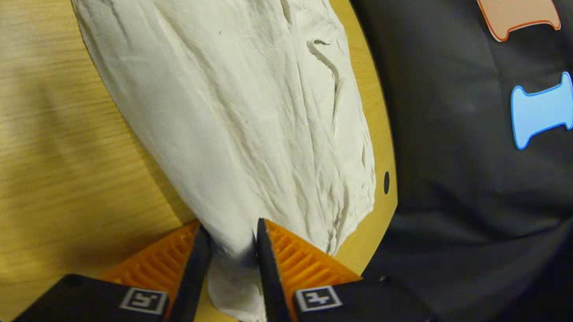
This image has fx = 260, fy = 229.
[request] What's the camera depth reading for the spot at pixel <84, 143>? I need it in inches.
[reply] Close to 3.3in.
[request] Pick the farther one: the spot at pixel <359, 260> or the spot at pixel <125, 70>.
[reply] That's the spot at pixel <359, 260>.
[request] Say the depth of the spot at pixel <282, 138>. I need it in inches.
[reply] Estimated at 7.5in.
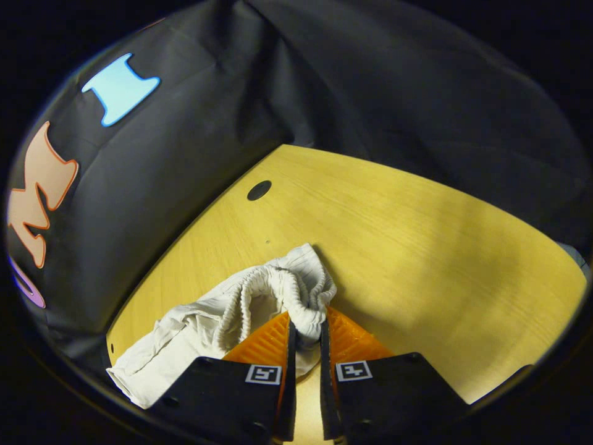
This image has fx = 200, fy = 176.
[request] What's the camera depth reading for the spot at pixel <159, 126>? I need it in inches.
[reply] Close to 11.1in.
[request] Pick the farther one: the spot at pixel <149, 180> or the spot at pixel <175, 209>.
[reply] That's the spot at pixel <175, 209>.
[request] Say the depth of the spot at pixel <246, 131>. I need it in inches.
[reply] Estimated at 15.9in.
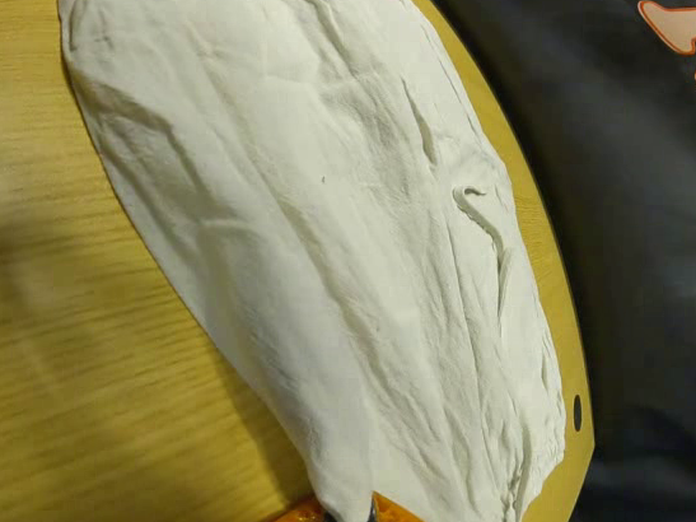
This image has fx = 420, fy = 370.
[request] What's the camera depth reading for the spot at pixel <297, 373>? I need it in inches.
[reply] Close to 4.7in.
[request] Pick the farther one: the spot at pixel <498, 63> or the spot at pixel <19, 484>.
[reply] That's the spot at pixel <498, 63>.
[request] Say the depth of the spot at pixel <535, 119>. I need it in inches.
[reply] Estimated at 24.4in.
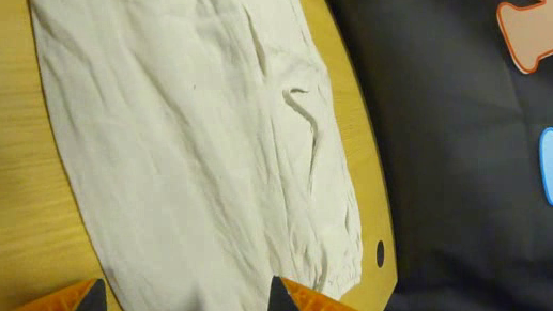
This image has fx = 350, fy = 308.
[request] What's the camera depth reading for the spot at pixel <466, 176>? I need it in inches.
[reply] Close to 24.2in.
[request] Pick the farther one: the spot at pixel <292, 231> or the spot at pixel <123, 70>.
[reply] That's the spot at pixel <292, 231>.
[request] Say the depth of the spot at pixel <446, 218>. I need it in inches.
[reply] Estimated at 25.7in.
